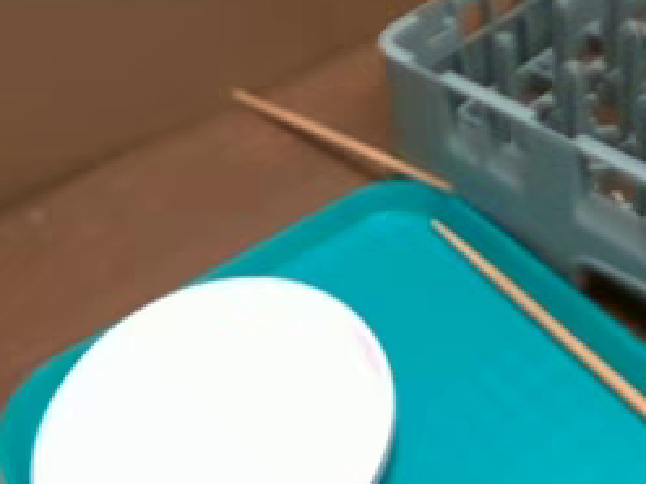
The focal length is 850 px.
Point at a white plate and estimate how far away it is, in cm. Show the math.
Pixel: (217, 422)
Endpoints: (37, 441), (389, 441)
Size in pixels = 389 - 37 = 352 px
Actual size ≈ 18.4 cm
Depth = focal length * actual size / size in pixels = 850 * 18.4 / 352 = 44.4 cm
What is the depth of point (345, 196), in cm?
54.8
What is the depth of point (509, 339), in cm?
45.5
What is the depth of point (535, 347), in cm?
44.7
